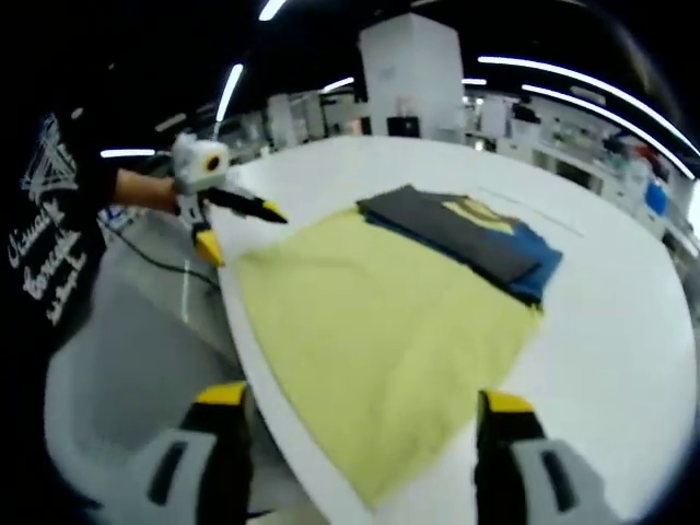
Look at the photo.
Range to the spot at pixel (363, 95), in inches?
98.7 inches
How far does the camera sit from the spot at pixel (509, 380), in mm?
151 millimetres
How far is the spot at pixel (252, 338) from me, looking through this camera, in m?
0.218 metres
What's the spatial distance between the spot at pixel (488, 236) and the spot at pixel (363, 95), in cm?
347.1 centimetres
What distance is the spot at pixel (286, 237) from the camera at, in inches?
14.6 inches
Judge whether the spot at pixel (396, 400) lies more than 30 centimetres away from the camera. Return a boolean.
false
